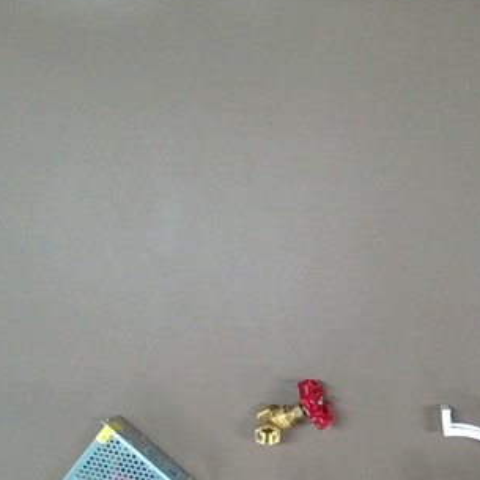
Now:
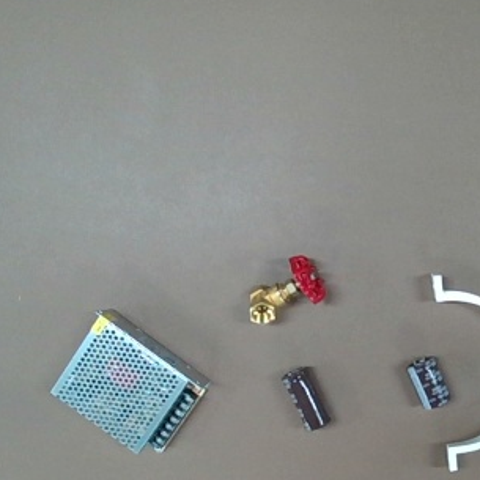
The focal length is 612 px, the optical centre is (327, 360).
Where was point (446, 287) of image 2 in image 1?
[454, 419]
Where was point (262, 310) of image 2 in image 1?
[267, 432]
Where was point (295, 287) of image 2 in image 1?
[302, 411]
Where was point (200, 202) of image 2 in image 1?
[215, 318]
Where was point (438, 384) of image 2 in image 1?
out of view
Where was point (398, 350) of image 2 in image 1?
[403, 478]
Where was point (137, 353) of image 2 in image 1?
[140, 465]
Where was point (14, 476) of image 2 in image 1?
out of view
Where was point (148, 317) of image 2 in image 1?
[154, 426]
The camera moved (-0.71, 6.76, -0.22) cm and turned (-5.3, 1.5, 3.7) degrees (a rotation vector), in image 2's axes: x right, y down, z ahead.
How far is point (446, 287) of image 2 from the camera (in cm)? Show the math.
In image 1: (454, 419)
Lens distortion: small
With the camera's turn undone = (454, 419) rotated by (5.3, -1.5, -3.7) degrees = (439, 354)
Parallax in y = 354 - 287 = 67 px
Pixels from centre = 354 - 360 = -6 px
Depth = (focal length * move down - pixels from centre * move ahead) / parallax = (612 * 6.76 - (-6) * (-0.22)) / 67 = (4137.12 - 1.32) / 67 = 4135.8 / 67 = 61.7 cm
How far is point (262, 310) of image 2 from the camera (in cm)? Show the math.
In image 1: (267, 432)
Lens distortion: small
With the camera's turn undone = (267, 432) rotated by (5.3, -1.5, -3.7) degrees = (254, 379)
Parallax in y = 379 - 310 = 69 px
Pixels from centre = 379 - 360 = 19 px
Depth = (focal length * move down - pixels from centre * move ahead) / parallax = (612 * 6.76 - 19 * (-0.22)) / 69 = (4137.12 - (-4.18)) / 69 = 4141.3 / 69 = 60.0 cm
